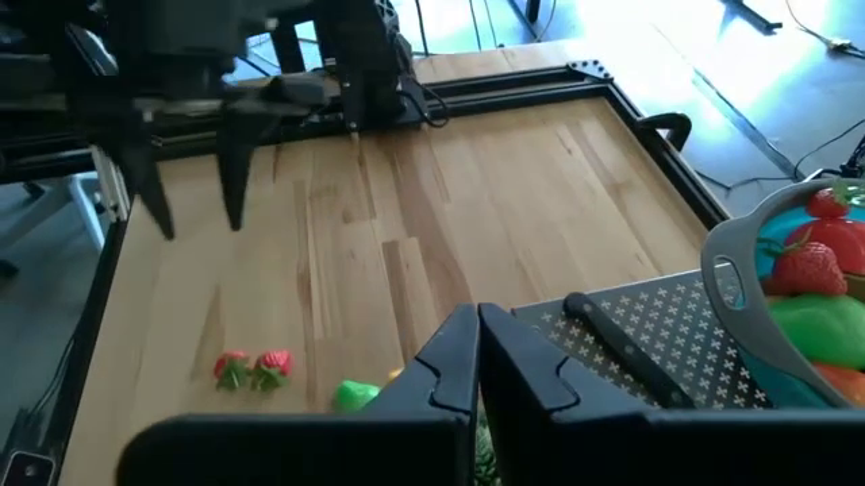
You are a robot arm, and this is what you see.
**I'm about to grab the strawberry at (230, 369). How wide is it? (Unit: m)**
0.034 m.

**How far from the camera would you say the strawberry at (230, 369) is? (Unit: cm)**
41.7 cm.

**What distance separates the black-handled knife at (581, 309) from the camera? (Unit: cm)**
31.8 cm.

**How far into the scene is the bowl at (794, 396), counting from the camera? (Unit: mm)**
255 mm.

